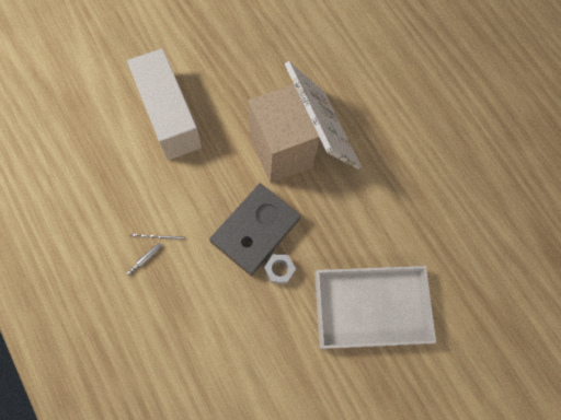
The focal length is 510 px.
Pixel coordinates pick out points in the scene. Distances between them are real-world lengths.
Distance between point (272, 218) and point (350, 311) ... 12 cm
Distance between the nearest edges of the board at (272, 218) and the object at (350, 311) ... 4 cm
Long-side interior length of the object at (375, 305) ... 10 cm
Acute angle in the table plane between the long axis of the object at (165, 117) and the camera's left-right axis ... 66 deg
